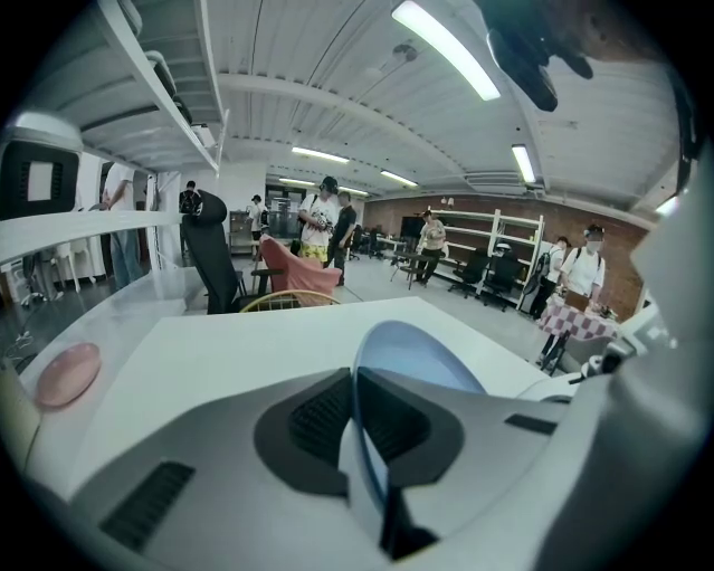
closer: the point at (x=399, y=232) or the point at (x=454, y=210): the point at (x=454, y=210)
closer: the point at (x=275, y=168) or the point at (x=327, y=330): the point at (x=327, y=330)
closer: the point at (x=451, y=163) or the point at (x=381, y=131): the point at (x=381, y=131)
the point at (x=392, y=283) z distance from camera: 3.5m
